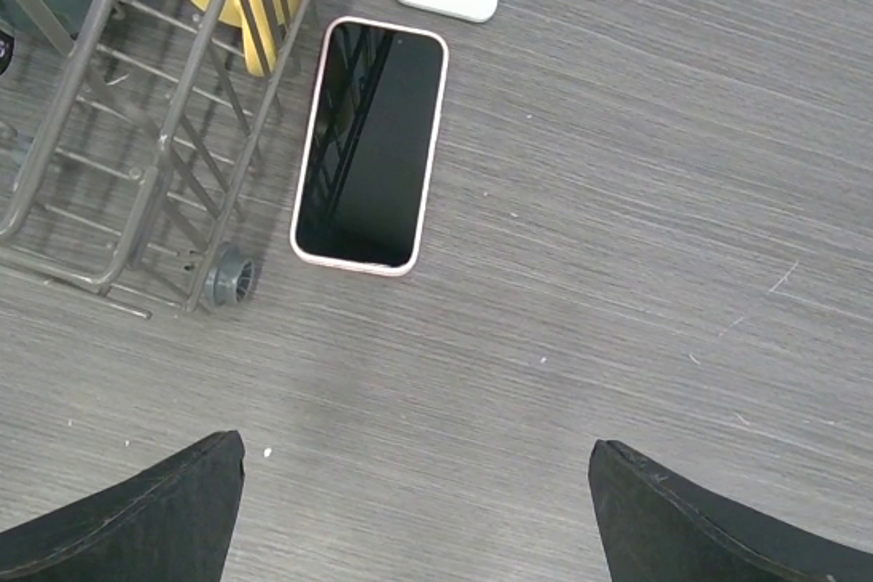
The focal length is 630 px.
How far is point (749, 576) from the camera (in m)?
0.077
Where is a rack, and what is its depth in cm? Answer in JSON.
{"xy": [231, 281], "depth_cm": 32.9}
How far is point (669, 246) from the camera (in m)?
0.390
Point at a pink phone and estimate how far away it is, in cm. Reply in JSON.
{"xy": [370, 141], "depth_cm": 36.9}
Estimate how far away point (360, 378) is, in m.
0.370
